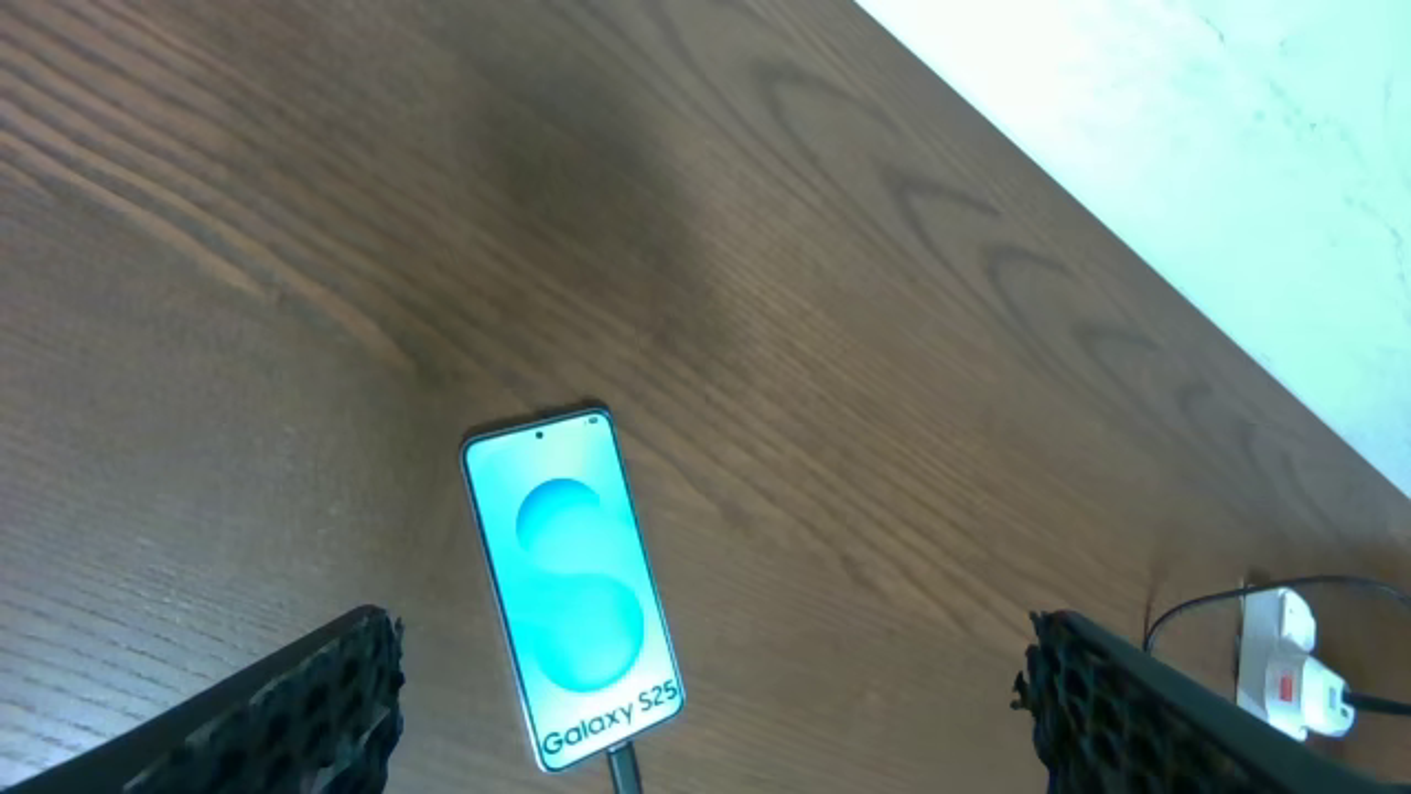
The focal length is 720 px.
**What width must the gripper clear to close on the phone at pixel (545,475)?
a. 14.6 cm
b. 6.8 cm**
b. 6.8 cm

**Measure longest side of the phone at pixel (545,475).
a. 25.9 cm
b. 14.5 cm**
b. 14.5 cm

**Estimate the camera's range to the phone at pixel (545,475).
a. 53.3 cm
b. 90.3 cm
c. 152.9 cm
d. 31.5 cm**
d. 31.5 cm

